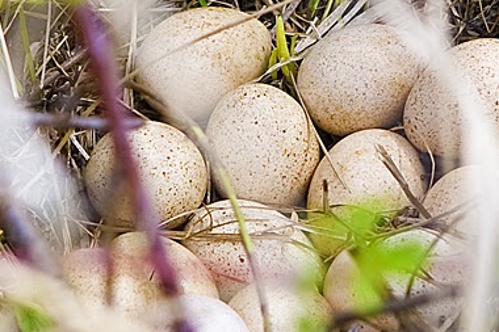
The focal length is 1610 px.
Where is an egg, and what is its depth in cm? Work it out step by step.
Location: (133, 274)
Opposite edges: (61, 269), (213, 281)
Span in the image = sqrt((213 - 61)**2 + (281 - 269)**2) = 152 px
Actual span ~ 7.0 cm
Distance from the camera = focal length * actual span / span in the image = 1610 * 7.0 / 152 = 74.1 cm
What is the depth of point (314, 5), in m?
0.942
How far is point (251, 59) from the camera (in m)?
0.879
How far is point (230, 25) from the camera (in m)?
0.863
